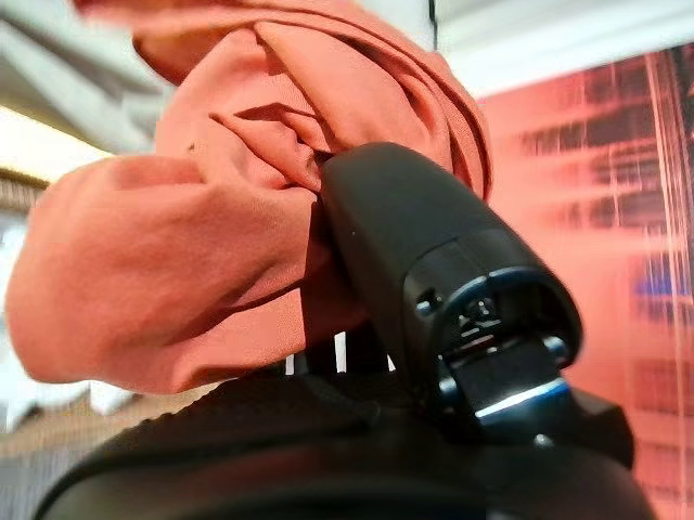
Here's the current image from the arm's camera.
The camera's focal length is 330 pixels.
Distance of the spot at pixel (x=503, y=434) from the lens?
[1] 1.0 inches [2] 1.9 inches [3] 3.6 inches

2

